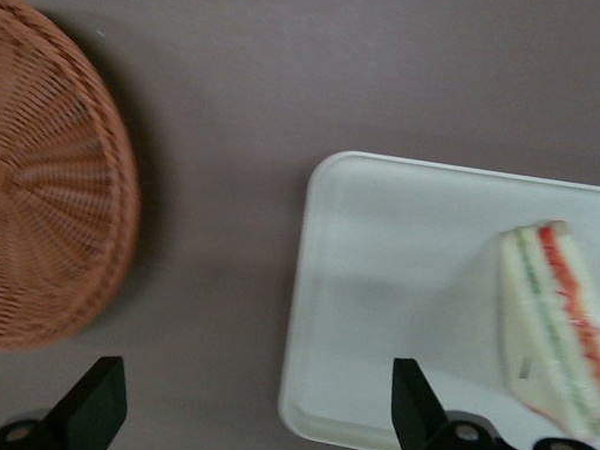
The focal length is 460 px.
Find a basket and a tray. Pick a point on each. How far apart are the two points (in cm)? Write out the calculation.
Basket: at (12, 165), depth ≈ 38.7 cm
Tray: at (387, 281), depth ≈ 37.8 cm
Gap in the image plane ≈ 33.3 cm
Depth gap = 38.7 - 37.8 = 0.9 cm
Total distance = √(gap in the image plane² + depth gap²) = √(33.3² + 0.9²) = 33.3 cm
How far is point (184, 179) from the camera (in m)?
0.381
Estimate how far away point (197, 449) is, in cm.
44.7
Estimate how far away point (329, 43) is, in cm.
34.1
